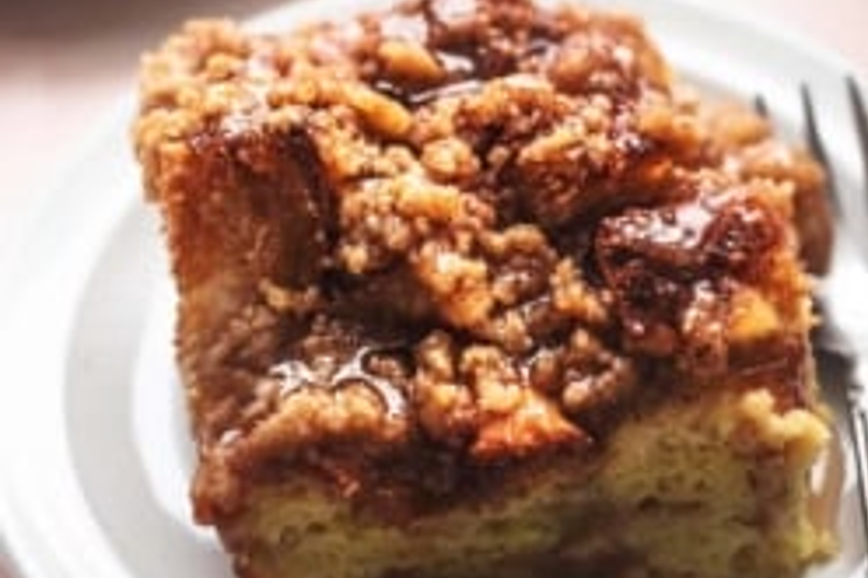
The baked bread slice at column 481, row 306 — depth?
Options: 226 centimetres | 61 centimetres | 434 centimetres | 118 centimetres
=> 61 centimetres
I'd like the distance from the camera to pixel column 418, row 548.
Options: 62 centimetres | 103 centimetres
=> 62 centimetres
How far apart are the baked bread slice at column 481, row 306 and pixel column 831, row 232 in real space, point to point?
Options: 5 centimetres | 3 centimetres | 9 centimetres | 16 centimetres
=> 9 centimetres
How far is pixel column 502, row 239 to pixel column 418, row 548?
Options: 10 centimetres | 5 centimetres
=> 5 centimetres
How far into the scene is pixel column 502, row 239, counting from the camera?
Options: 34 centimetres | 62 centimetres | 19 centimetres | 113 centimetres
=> 62 centimetres
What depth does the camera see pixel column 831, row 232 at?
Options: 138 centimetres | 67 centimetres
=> 67 centimetres
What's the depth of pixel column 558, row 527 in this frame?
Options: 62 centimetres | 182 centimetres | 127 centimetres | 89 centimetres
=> 62 centimetres
